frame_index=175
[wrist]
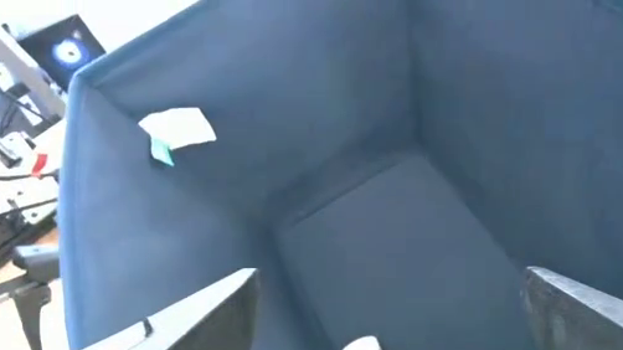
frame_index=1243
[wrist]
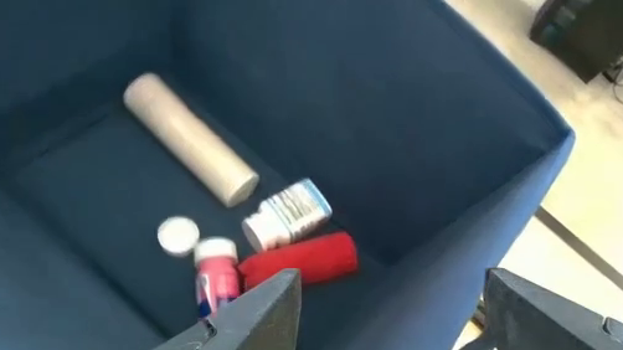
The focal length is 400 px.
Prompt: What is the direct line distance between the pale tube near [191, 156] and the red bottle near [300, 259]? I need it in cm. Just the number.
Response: 15.3

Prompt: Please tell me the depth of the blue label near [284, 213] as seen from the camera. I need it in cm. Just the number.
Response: 40.5

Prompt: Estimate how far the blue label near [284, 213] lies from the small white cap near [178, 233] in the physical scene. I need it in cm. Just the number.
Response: 10.2

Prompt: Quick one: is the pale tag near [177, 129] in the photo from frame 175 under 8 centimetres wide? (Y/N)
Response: Y

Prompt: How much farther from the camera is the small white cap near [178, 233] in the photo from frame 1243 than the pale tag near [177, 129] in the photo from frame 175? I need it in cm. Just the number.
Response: 8.7

